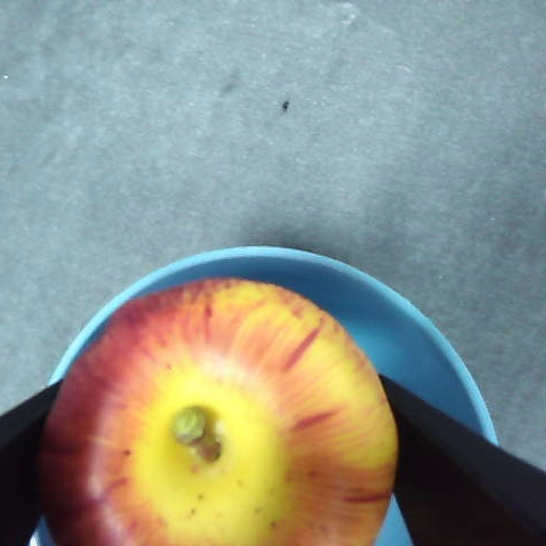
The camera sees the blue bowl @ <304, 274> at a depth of 146 mm.
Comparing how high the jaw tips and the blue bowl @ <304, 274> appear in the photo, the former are lower.
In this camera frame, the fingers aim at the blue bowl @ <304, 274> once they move up.
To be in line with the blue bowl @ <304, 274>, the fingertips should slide 23 mm to the right.
